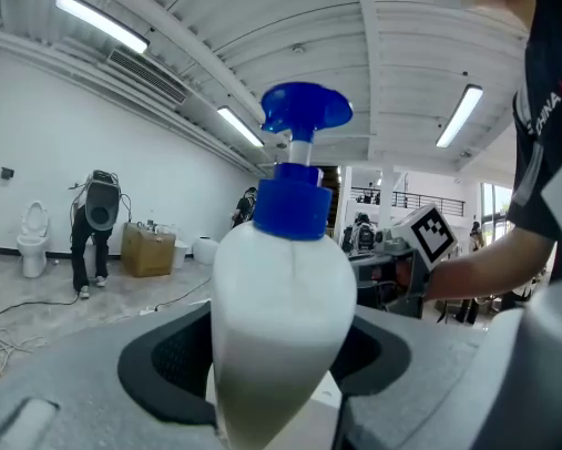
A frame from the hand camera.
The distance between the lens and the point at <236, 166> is 452.2 cm.
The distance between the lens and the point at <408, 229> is 17.8 cm.
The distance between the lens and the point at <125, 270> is 189.2 cm.
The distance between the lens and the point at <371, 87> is 148.6 cm.
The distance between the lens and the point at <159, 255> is 210.9 cm.
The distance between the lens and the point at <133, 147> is 208.9 cm.
